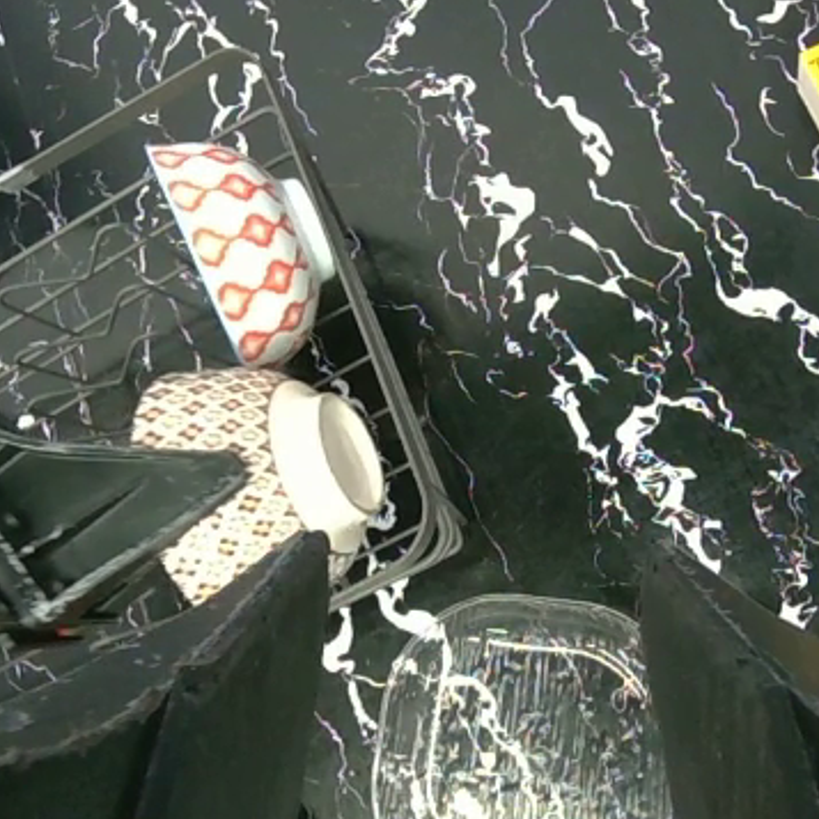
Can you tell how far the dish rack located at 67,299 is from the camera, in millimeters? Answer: 542 mm
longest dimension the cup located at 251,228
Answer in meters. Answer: 0.091 m
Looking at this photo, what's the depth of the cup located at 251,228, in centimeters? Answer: 37.1 cm
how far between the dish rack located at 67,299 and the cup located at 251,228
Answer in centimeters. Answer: 23.2 cm
